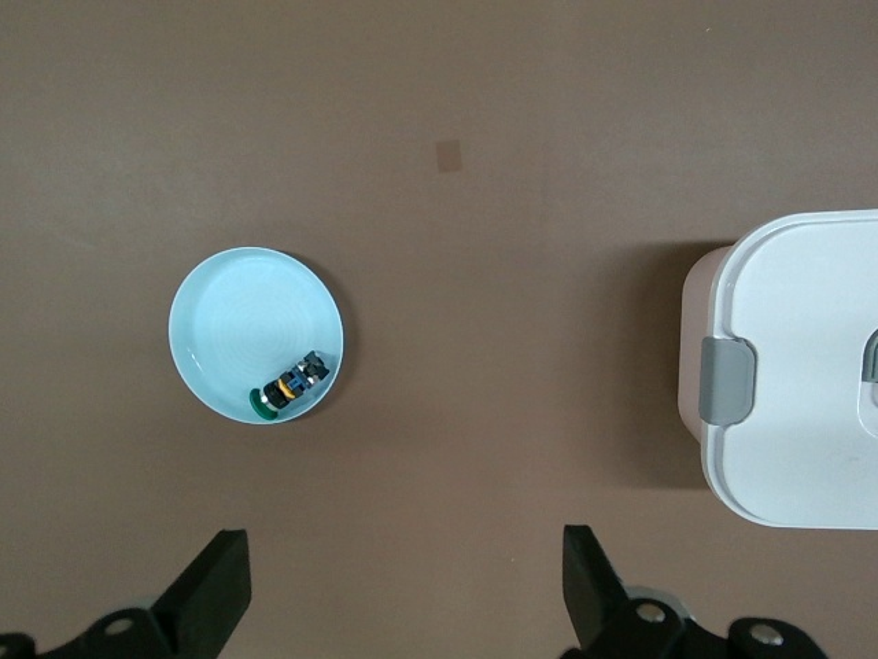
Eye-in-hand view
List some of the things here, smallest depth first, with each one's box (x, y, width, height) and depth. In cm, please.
- white storage box: [679, 210, 199, 319], 37.9 cm
- small toy figure: [250, 351, 79, 69], 53.3 cm
- light blue plate: [169, 247, 174, 177], 55.4 cm

